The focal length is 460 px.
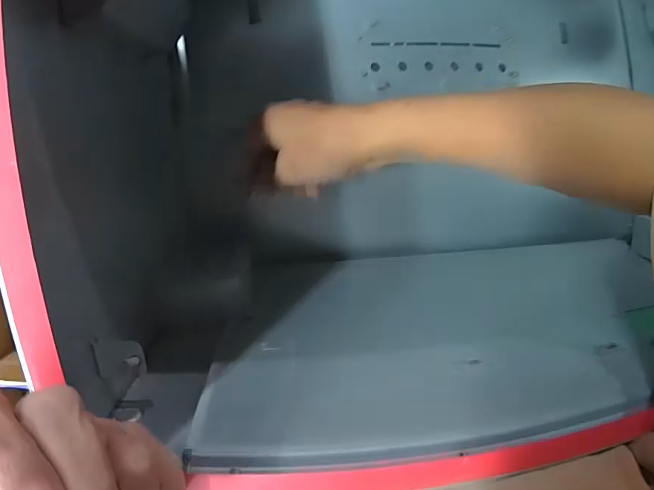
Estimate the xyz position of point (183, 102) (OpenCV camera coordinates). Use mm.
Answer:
(-132, -137, 408)

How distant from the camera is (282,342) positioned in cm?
27.9

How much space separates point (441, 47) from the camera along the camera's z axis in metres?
0.414

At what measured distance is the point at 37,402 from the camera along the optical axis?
9.4 cm

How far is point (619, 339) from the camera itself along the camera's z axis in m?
0.243

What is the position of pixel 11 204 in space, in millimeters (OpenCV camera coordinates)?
(-101, -14, 122)

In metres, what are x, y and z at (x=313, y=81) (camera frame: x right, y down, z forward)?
(-0.008, -0.153, 0.413)

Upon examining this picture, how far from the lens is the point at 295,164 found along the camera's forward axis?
0.282 m

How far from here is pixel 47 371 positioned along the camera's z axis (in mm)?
138

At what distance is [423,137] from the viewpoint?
0.241m

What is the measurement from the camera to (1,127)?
0.115 m

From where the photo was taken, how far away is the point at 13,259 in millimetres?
127
